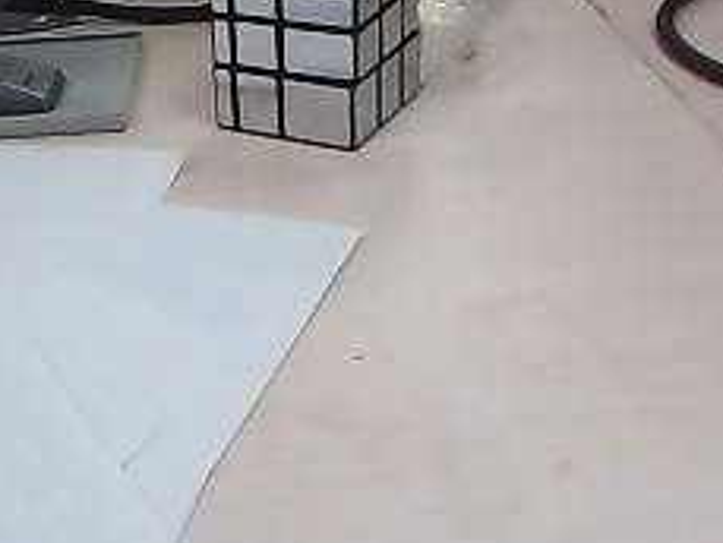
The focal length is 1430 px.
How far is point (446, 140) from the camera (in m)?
0.503
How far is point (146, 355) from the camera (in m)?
0.402
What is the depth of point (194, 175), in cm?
49.6
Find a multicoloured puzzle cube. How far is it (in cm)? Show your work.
Location: (314, 14)
Edges: (213, 41), (418, 41)
Span in the image = 418 - 213 = 205 px
Actual span ≈ 7.4 cm
Depth = focal length × actual span / span in the image = 1430 × 7.4 / 205 = 51.6 cm
